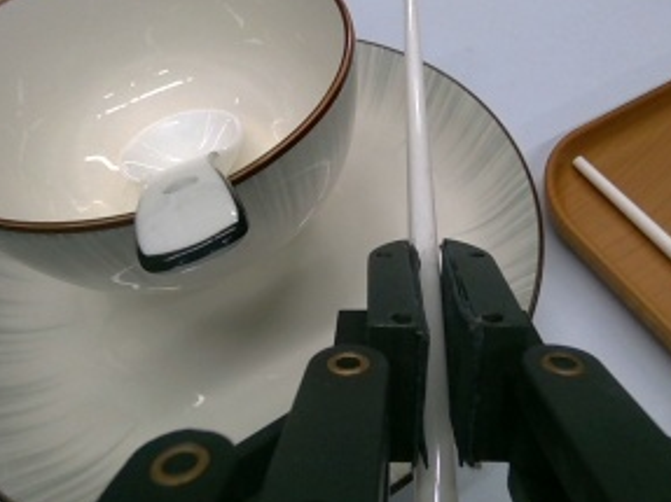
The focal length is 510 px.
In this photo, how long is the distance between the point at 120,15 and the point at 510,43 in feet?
0.542

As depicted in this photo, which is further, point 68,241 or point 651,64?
point 651,64

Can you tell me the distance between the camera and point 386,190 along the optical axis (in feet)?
0.600

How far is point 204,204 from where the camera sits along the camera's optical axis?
0.278ft

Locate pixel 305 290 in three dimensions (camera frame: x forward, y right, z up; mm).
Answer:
(166, -9, -13)

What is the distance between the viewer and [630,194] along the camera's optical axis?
17.5 centimetres

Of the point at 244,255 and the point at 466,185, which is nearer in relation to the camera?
the point at 244,255

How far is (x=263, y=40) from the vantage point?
6.59 inches

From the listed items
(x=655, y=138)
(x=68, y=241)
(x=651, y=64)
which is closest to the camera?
(x=68, y=241)

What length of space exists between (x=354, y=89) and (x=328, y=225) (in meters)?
0.056

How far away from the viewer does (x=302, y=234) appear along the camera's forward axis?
6.94 inches

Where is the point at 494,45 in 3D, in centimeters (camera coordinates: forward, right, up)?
(23.2, 7.5, 9.6)

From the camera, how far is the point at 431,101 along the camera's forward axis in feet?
0.600

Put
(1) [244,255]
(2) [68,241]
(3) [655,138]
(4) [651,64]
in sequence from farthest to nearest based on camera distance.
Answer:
(4) [651,64]
(3) [655,138]
(1) [244,255]
(2) [68,241]

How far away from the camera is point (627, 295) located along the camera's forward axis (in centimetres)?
14.8

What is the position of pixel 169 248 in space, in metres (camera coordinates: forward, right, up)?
(0.078, -0.025, 0.000)

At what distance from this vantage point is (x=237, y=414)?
147 millimetres

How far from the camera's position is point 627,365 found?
0.146m

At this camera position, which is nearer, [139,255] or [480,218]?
[139,255]

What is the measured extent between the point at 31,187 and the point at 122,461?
80 mm

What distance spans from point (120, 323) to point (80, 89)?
0.075m

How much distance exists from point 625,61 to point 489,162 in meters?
0.110

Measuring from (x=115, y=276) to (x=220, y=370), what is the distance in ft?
0.157
